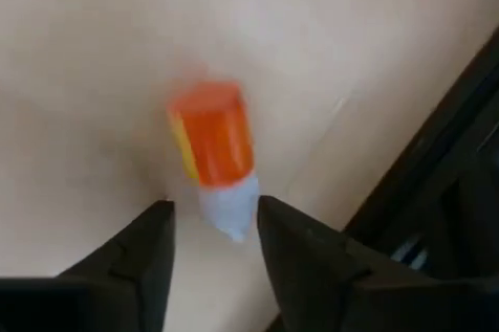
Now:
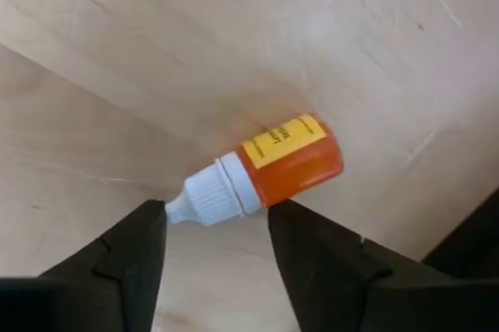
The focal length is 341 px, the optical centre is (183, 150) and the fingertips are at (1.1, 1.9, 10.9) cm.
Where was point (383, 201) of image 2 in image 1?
[308, 169]
